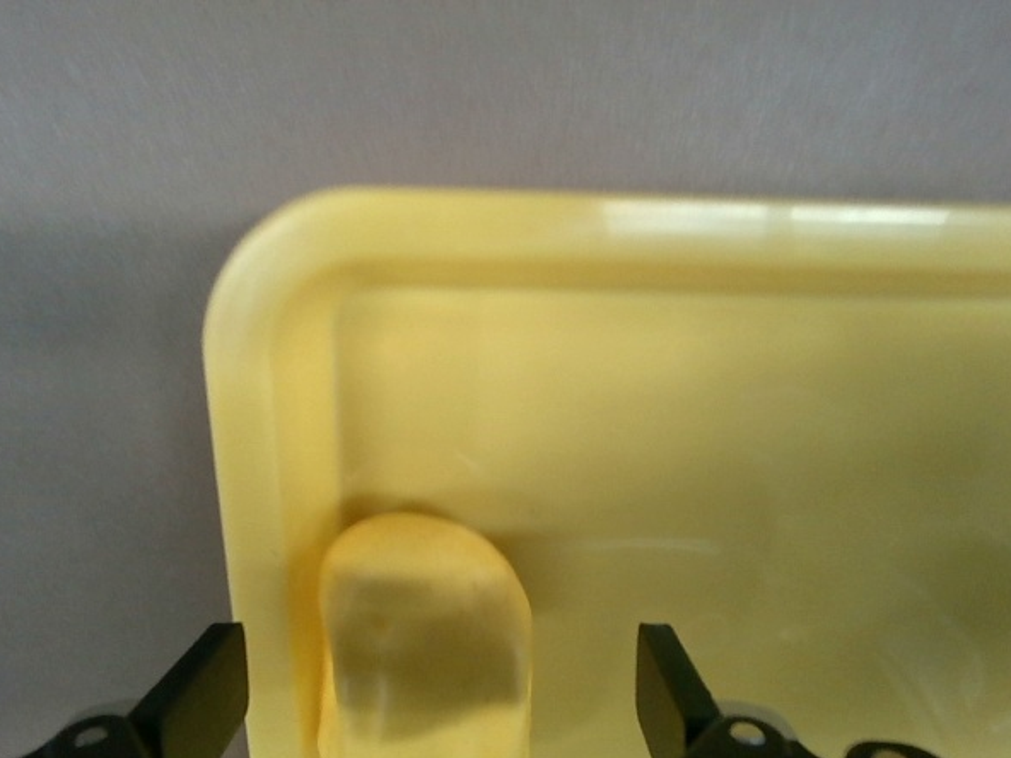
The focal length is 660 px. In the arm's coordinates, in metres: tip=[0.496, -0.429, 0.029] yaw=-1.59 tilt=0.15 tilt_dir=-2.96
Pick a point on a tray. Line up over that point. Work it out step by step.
Tray: at (728, 422)
Where the gripper would land: (444, 658)
Error right in the picture: about 0.082 m
Error up in the picture: about 0.053 m
Picture right, in the arm's axes = (cos(yaw), sin(yaw)) = (cos(-1.59), sin(-1.59)) = (-0.019, -1.000)
Picture up, in the arm's axes = (-sin(yaw), cos(yaw)) = (1.000, -0.019)
Move = error right * picture right + error up * picture up = 0.082 * (-0.019, -1.000) + 0.053 * (1.000, -0.019) = (0.051, -0.083) m
Goal = tip + move = (0.496, -0.429) + (0.051, -0.083) = (0.547, -0.512) m
Length of the move = sqrt(0.051^2 + (-0.083)^2) = 0.097 m
Lined up before the move (within 0.02 m)? 0.097 >= 0.02, so no
